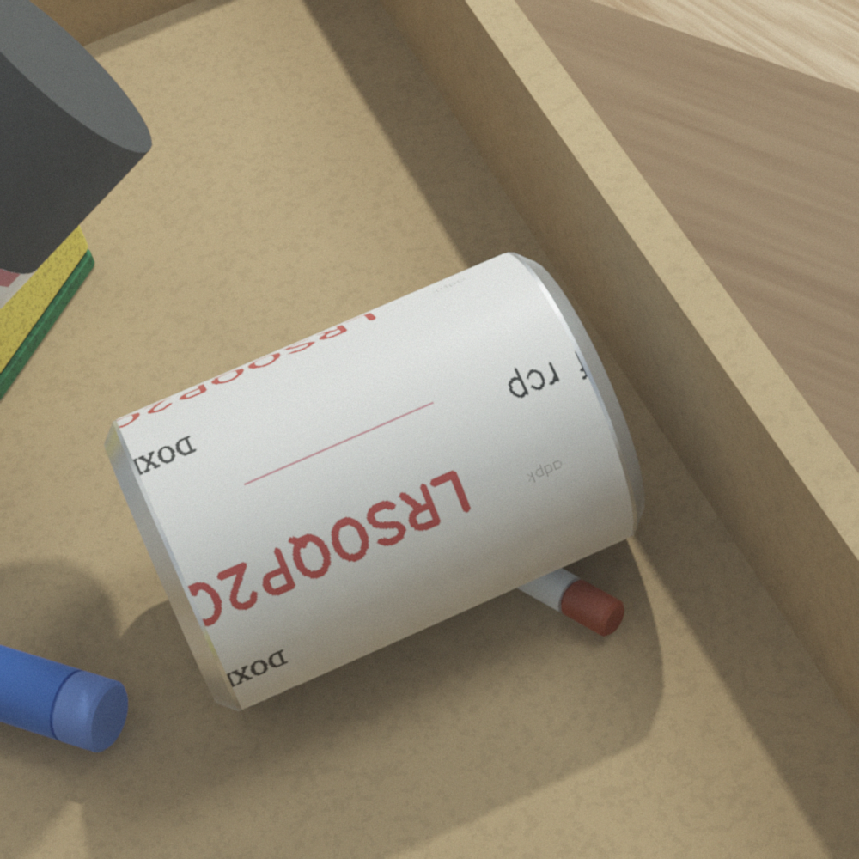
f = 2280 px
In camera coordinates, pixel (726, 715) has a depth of 52.5 centimeters.
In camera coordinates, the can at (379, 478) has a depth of 50.4 centimeters.
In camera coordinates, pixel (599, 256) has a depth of 56.8 centimeters.
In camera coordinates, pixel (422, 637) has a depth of 55.5 centimeters.
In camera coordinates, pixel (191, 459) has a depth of 50.6 centimeters.
